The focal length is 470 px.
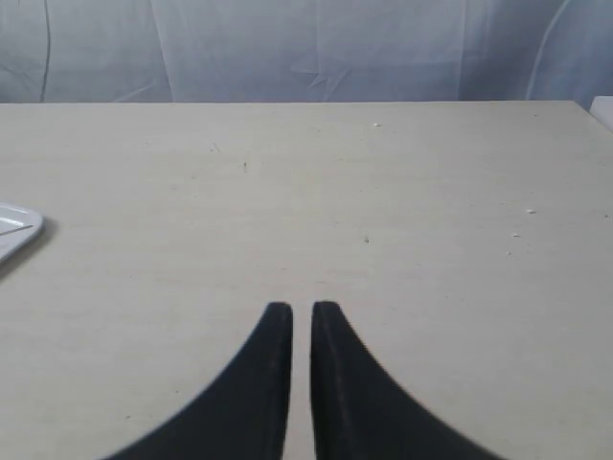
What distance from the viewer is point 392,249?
1.356 ft

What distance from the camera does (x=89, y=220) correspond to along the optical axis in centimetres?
45.5

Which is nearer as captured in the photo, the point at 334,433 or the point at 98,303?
the point at 334,433

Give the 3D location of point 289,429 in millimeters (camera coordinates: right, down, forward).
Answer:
(-9, 130, 281)

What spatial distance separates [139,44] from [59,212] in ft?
1.375

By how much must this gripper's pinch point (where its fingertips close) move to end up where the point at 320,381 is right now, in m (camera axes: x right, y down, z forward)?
(0.004, 0.003, -0.024)

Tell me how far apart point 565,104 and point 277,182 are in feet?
1.442

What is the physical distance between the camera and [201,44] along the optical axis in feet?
2.540

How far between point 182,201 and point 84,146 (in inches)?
7.57

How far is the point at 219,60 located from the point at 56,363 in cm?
58.4

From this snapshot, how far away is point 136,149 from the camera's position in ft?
1.883

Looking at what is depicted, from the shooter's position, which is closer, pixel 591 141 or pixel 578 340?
pixel 578 340

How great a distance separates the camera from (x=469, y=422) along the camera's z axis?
0.283 meters

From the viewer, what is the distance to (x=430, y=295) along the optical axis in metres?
0.368

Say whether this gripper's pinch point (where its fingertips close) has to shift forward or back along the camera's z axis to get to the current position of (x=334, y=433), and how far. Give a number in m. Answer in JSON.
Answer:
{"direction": "back", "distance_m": 0.050}

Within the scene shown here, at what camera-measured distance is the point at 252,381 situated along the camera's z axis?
0.261 feet

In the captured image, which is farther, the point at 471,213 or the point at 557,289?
the point at 471,213

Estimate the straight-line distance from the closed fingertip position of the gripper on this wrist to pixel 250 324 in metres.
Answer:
0.235

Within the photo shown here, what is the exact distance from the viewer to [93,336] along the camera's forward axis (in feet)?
1.116

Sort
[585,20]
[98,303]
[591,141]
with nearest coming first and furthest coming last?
[98,303]
[591,141]
[585,20]

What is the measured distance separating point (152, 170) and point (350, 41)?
0.400 meters

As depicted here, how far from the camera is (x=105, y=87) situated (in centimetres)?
83.0

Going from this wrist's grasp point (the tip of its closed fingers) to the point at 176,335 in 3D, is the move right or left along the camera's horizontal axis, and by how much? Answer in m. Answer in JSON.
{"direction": "left", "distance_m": 0.091}

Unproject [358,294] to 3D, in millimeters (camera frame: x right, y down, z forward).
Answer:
(42, 66, 370)

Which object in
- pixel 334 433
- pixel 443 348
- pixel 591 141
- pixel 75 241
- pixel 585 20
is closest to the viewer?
pixel 334 433

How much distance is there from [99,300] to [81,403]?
0.090 metres

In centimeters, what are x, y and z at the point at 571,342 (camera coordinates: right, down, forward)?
(18.4, 9.2, 33.0)
